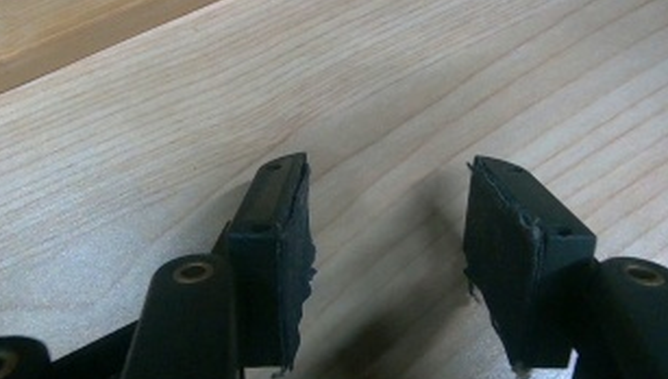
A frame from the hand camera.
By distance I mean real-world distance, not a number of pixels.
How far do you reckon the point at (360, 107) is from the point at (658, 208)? Around 7.8 cm
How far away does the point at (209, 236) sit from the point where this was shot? Around 11.1 cm
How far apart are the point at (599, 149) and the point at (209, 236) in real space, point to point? Around 10.0 cm
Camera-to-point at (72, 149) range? Around 12.0 cm
